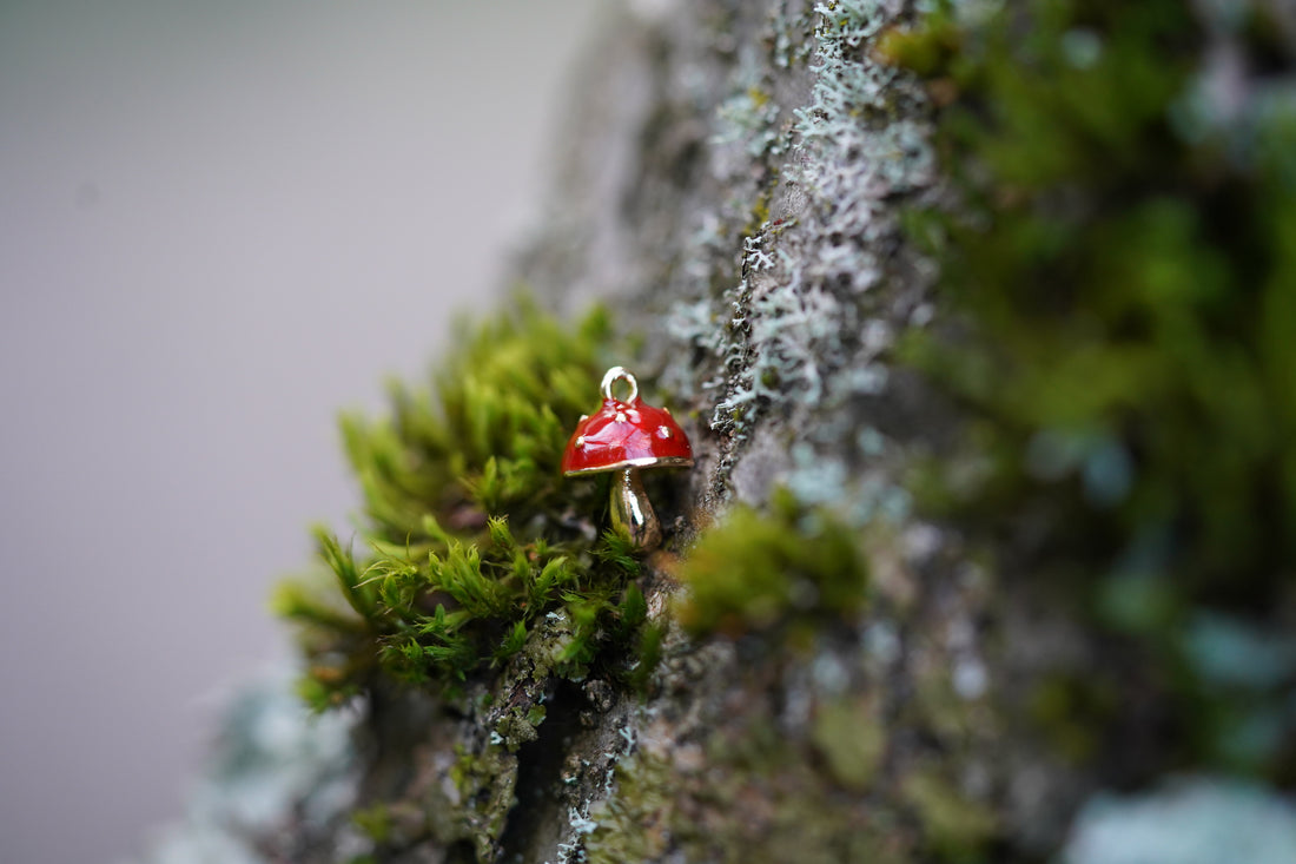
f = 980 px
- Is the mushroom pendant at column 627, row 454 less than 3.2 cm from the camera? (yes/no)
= no
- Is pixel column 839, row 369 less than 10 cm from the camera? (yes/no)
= yes
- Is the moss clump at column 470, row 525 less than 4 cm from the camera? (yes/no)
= no
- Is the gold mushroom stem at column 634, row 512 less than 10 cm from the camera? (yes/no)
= yes
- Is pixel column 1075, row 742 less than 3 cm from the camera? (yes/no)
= no
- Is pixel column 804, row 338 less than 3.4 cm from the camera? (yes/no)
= no
